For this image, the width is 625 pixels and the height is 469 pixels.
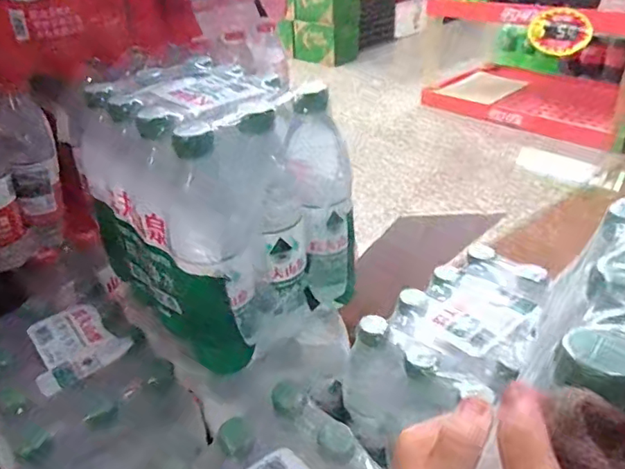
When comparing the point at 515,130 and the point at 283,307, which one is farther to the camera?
the point at 515,130

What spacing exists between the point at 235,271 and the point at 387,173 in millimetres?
1525

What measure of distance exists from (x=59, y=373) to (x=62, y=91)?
1.300 ft

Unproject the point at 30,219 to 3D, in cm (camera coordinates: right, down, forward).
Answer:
(-37.7, -2.0, 68.0)

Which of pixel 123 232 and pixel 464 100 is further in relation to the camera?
pixel 464 100

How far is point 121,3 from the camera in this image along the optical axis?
0.71 m

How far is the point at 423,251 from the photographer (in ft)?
2.55

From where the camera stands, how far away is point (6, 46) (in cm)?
61.8

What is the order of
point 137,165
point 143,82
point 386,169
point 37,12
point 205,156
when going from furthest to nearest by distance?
point 386,169, point 37,12, point 143,82, point 137,165, point 205,156

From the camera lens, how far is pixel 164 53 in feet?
2.57

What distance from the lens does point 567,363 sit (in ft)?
0.77

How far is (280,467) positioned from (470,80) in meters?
2.45

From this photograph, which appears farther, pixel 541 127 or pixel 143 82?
pixel 541 127

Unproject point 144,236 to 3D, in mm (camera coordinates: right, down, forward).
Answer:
(-156, 2, 485)

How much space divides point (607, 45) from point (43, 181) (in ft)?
8.03

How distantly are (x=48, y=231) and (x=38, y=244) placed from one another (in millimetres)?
23

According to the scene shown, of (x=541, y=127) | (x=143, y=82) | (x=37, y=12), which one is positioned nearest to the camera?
(x=143, y=82)

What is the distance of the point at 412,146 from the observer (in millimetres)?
2140

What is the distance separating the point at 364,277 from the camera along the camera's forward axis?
2.543ft

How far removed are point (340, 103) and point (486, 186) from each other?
84.2 centimetres

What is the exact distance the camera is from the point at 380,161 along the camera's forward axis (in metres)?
1.99

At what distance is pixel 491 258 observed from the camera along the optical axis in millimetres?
697

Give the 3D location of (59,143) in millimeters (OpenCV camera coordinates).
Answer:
(-350, -127, 704)
